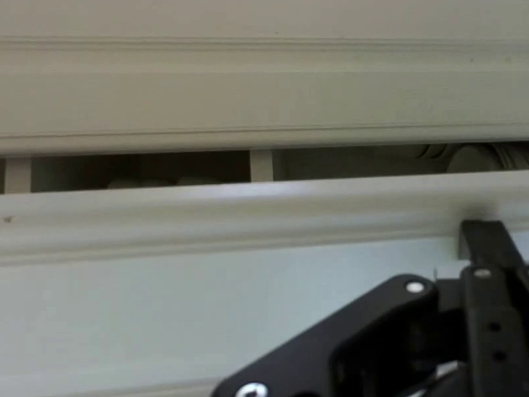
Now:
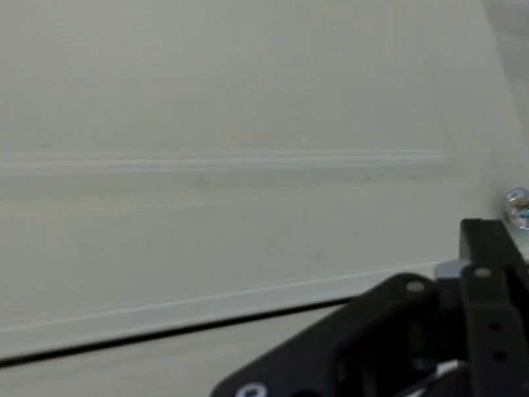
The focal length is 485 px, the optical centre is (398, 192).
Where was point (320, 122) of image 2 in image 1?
[439, 18]
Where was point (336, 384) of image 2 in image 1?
on the gripper
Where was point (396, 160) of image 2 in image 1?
[494, 47]
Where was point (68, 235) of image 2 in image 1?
[289, 85]
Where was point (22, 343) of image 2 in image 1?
[270, 139]
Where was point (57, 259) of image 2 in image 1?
[284, 97]
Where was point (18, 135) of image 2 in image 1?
[264, 27]
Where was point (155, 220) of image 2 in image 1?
[333, 79]
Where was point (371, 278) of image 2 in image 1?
[465, 129]
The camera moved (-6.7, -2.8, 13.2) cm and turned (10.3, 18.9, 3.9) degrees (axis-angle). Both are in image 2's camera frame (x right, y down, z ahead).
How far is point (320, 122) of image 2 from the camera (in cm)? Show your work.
Match in image 1: (439, 18)
Lens distortion: small
With the camera's turn undone = (439, 18) rotated by (-10.3, -18.9, -3.9) degrees = (269, 111)
Disparity in x = 269 - 320 = -51 px
Pixels from centre = 269 - 398 = -129 px
Depth = (focal length · move right - pixels from centre · move ahead) / disparity = (485 · (-6.7) - (-129) · 13.2) / (-51) = (-3249.5 - (-1702.8)) / (-51) = -1546.7 / (-51) = 30.3 cm
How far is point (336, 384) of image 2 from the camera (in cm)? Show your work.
Match in image 1: it moves with the camera, so can't triangulate
Depth ≈ 9.2 cm
